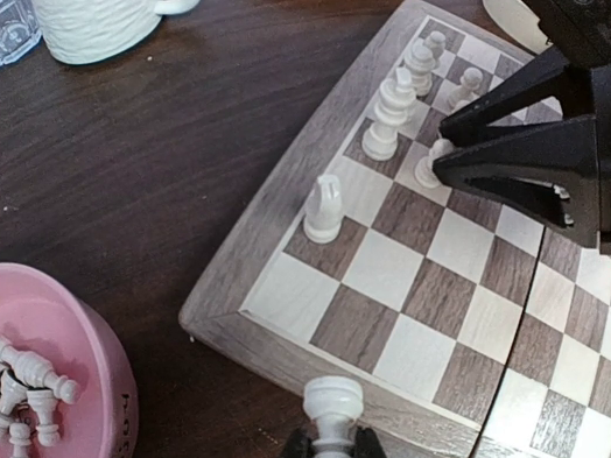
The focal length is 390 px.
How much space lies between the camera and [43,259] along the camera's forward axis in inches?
7.53

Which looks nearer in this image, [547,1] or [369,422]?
[547,1]

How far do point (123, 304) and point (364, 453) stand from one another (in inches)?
6.06

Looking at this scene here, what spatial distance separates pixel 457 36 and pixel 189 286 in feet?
0.816

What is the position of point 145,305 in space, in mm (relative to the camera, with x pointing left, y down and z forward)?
(82, 38, 186)

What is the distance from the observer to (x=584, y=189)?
0.106 meters

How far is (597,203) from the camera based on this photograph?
0.108 m

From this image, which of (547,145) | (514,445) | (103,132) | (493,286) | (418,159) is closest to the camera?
(547,145)

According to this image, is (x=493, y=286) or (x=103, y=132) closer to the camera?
(x=493, y=286)

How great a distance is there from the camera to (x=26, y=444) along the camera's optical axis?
0.135 meters

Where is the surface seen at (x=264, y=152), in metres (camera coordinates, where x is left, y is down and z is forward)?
(0.024, -0.045, 0.227)

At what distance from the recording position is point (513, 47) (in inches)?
10.04

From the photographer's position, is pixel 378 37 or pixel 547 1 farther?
pixel 378 37

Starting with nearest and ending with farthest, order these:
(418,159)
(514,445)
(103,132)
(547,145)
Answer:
(547,145) < (514,445) < (418,159) < (103,132)

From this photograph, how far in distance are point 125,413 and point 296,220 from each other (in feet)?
0.384

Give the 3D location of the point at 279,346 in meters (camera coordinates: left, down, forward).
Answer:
(0.011, 0.049, 0.159)

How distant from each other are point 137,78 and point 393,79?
0.607 feet

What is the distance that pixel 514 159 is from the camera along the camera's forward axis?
0.126 metres

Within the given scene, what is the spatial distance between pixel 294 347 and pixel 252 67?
0.624 ft

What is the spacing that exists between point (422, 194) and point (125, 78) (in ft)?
0.705

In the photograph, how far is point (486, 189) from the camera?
0.160 m

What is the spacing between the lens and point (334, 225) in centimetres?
16.6

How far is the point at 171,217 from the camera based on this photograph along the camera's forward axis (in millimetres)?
206
